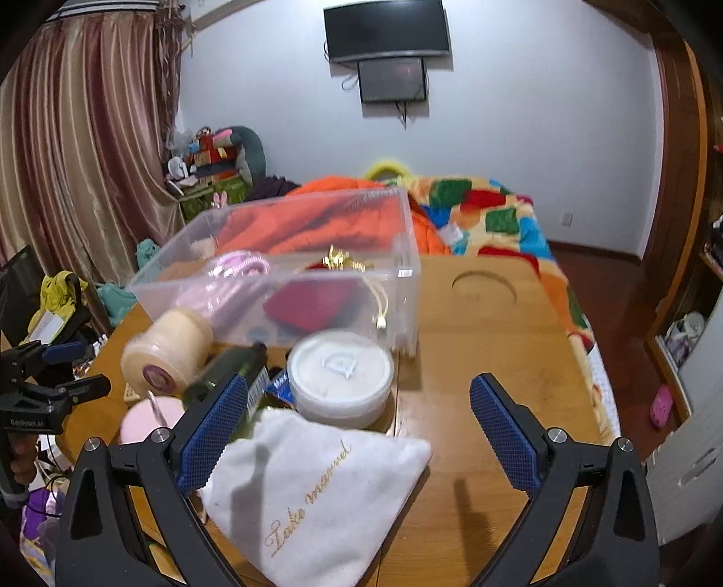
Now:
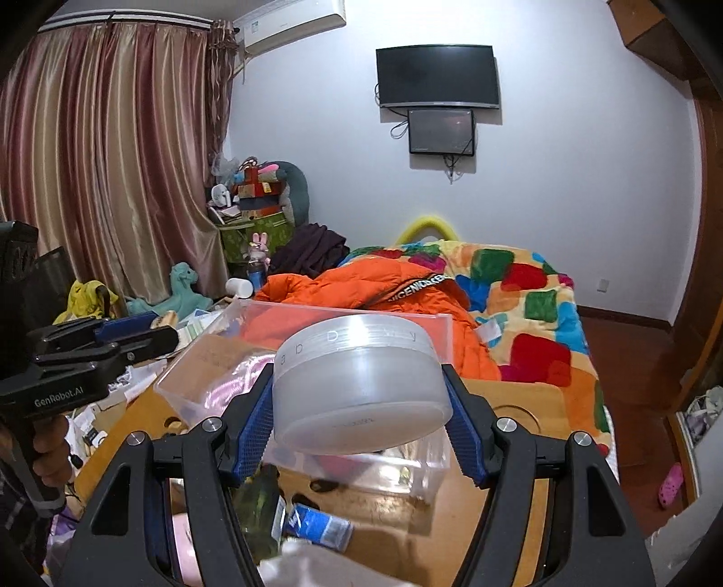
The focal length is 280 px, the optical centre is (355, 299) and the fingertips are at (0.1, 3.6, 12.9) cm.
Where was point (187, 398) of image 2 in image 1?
[164, 283]
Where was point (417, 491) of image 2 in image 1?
[398, 341]
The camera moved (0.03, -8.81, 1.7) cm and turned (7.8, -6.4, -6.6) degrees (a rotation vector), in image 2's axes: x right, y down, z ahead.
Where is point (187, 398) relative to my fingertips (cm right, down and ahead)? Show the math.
In image 1: (164, 283)
Lens distortion: too large to triangulate
Estimated depth ≈ 23.6 cm
Right of the camera ≈ -17.3 cm
Down from the camera ≈ 10.1 cm
Offset = (right, down, depth) - fingertips = (-17.3, 10.1, 23.6) - (0.1, 3.6, 12.9) = (-17.4, 6.5, 10.7) cm
If I closed now, would that point be between the fingertips? no
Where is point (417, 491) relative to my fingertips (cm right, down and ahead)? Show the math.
In image 1: (398, 341)
Lens distortion: too large to triangulate
Estimated depth ≈ 17.0 cm
Right of the camera ≈ 4.6 cm
Down from the camera ≈ 14.4 cm
Offset = (right, down, depth) - fingertips = (4.6, 14.4, 17.0) - (0.1, 3.6, 12.9) = (4.5, 10.8, 4.1) cm
If I closed now, would that point be between the fingertips? no
